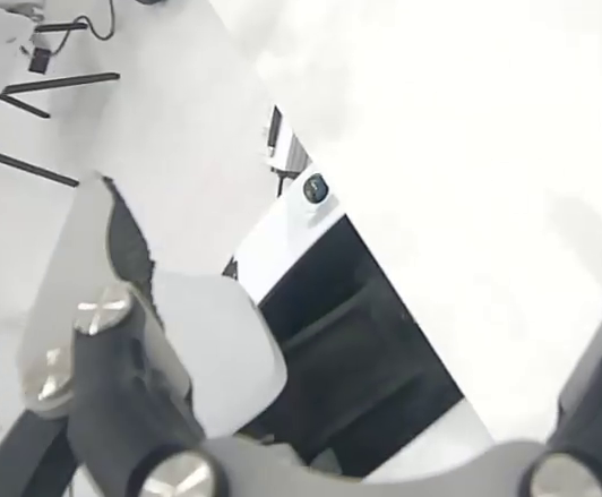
Looking through the camera, point (x=134, y=391) is about 0.08 m away.
Point (x=484, y=206) is at a depth of 0.28 m.
The camera is separated from point (x=568, y=128) by 0.24 m.
In this photo, of point (x=145, y=137) and point (x=28, y=194), the more distant one is point (x=28, y=194).
Point (x=71, y=152) and point (x=513, y=214) are 2.75 m apart.
Measured from the camera, the closer of point (x=513, y=214) and point (x=71, y=152) is point (x=513, y=214).
Straight-line distance, point (x=134, y=391) to point (x=568, y=128): 0.24 m.
The 3D distance between point (x=28, y=194) and point (x=484, y=206) comes to 3.03 m.
